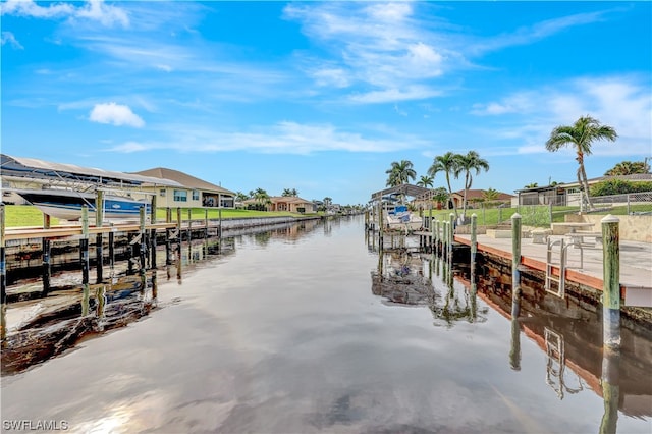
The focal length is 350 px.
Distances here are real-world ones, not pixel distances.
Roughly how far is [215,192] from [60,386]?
53577mm

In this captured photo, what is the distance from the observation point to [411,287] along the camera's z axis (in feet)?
41.1

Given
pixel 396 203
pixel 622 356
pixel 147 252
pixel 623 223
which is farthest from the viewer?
pixel 396 203

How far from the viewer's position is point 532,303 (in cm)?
1029

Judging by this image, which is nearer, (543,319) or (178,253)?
(543,319)

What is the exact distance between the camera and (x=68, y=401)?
4.93 metres

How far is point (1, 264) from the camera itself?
357 inches

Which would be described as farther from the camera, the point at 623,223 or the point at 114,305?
the point at 623,223

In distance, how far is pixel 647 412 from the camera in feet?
15.6

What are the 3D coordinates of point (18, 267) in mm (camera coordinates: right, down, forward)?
(-12945, 2125, 14656)

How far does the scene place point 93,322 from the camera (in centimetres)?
827

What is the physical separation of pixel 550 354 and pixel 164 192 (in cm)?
4868

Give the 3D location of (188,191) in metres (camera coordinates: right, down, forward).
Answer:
(-20.25, -3.84, 51.41)

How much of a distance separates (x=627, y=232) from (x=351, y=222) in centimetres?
6062

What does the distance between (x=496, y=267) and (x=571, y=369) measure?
11.6 meters

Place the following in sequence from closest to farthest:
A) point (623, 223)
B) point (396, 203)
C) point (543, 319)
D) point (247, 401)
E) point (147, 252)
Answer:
point (247, 401) → point (543, 319) → point (623, 223) → point (147, 252) → point (396, 203)

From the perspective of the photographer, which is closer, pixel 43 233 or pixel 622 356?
pixel 622 356

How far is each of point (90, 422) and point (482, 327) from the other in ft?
25.0

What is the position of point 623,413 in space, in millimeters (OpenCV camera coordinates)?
(4070, 2679, 4750)

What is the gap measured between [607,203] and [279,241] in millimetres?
22450

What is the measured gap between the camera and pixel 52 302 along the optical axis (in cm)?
1004

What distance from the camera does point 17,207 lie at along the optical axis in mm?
27922

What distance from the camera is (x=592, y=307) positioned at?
9.48 meters
